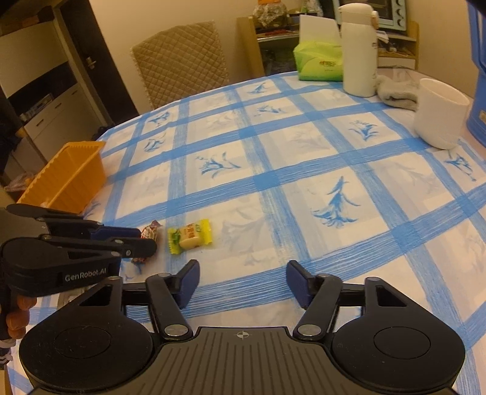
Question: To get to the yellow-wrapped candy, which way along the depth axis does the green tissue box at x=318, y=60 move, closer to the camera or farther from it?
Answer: closer

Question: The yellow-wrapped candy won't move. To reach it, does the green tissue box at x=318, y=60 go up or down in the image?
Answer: down

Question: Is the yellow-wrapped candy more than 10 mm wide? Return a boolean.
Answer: true

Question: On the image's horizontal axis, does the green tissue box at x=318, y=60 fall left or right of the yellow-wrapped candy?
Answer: right

